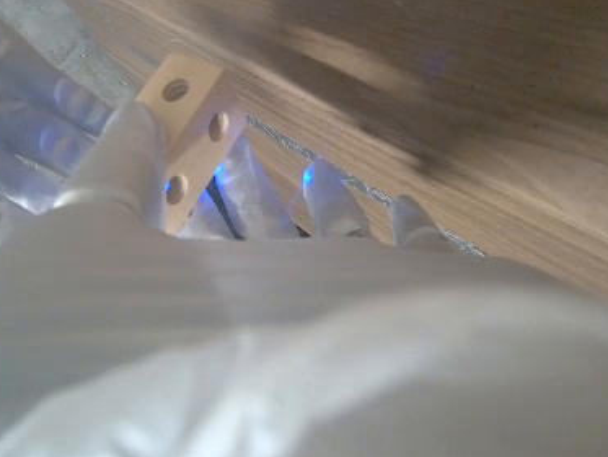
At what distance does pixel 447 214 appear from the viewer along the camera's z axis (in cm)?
22.5

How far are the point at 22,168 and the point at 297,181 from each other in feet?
0.89

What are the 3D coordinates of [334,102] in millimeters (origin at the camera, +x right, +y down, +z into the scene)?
(17, -69, 218)

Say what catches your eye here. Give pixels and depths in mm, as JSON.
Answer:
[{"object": "wooden block", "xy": [188, 131], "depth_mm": 125}]

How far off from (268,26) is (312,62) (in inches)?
1.32

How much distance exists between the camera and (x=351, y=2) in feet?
0.50

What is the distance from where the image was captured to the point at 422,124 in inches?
7.00

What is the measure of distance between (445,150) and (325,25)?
80 millimetres

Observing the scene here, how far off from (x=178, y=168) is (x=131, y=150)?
0.04 meters

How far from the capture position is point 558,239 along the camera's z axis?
17.3cm

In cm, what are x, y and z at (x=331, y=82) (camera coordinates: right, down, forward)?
(1.5, -7.5, 20.5)

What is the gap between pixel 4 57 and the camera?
15.4 centimetres

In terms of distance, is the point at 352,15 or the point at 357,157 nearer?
the point at 352,15

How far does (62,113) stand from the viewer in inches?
6.94

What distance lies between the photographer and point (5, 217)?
0.13 m

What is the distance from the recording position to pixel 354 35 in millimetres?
165

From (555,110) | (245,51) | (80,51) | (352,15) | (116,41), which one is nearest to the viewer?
(555,110)
